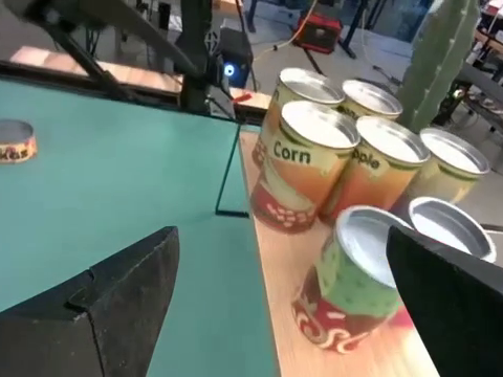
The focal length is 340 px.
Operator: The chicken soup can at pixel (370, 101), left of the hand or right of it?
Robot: right
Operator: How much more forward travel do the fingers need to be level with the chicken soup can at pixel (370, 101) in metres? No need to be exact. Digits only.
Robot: 0.26
